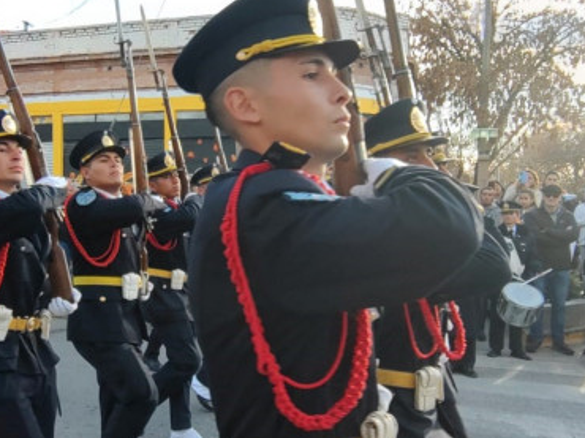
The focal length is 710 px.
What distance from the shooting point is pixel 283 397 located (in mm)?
1403

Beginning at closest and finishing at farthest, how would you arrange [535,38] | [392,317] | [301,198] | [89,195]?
[301,198] < [392,317] < [89,195] < [535,38]

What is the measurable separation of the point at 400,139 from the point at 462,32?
16.4 metres

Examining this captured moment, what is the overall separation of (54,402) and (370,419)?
2.09 m

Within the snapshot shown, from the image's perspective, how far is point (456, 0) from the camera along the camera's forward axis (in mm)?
17908

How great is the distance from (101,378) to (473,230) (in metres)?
3.15

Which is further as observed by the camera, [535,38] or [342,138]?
[535,38]

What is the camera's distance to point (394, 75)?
4.02 meters

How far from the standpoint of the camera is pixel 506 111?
18447mm

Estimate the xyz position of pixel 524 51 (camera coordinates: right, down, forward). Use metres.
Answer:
(5.64, -4.12, 18.08)

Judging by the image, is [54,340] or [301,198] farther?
[54,340]

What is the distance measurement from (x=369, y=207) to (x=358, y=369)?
0.37 metres

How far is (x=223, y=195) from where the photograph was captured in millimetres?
1484

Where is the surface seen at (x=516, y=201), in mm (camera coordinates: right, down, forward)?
(3285, -252, 10840)

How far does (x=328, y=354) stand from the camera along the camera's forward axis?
4.77 feet

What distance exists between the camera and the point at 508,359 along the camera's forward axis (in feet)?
27.6

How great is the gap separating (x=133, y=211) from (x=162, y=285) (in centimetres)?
141

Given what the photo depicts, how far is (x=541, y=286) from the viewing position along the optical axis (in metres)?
9.25

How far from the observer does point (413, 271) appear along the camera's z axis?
1.33m

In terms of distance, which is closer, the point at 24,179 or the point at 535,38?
the point at 24,179

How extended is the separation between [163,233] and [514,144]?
1653 centimetres

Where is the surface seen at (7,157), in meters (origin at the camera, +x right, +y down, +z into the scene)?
(-1.36, -0.29, 3.26)

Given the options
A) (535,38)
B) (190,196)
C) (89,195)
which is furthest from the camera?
(535,38)
